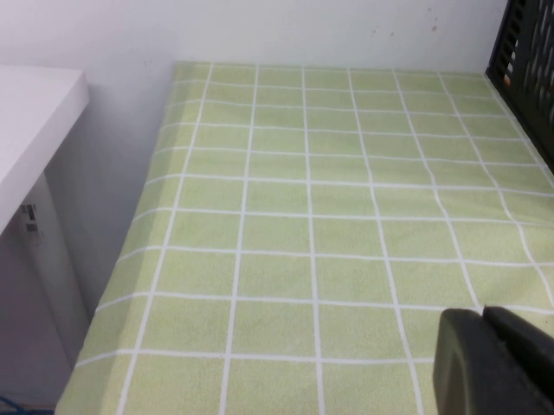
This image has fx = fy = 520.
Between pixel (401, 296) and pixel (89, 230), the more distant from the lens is pixel (89, 230).
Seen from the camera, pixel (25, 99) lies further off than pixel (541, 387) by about 433 millimeters.
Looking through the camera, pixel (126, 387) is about 265 millimeters away.
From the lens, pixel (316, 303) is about 317 millimeters away.
